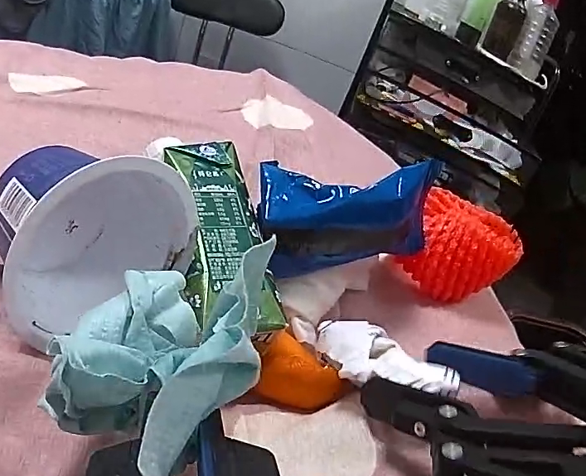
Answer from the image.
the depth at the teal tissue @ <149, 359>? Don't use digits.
one hundred nine millimetres
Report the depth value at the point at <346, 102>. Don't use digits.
eight hundred forty-three millimetres
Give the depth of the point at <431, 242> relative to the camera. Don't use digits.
two hundred ninety-nine millimetres
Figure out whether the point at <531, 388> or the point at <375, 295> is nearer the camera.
the point at <531, 388>
